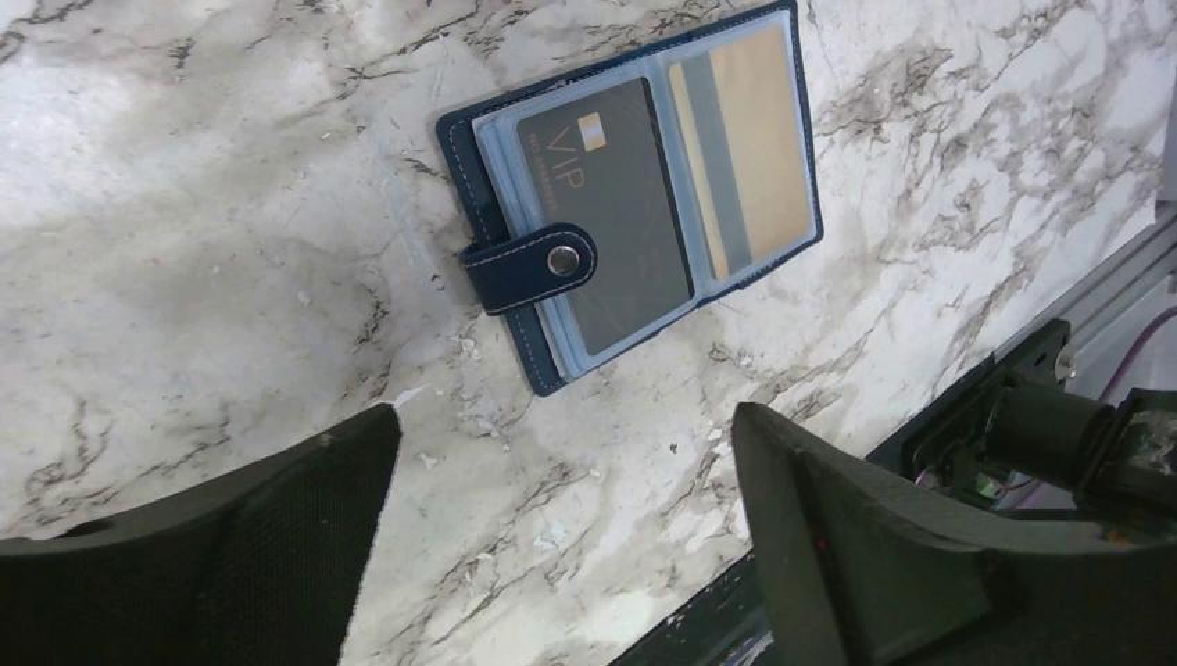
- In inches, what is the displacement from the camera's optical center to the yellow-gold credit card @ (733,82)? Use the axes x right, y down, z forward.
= [2.1, -3.8, 8.8]
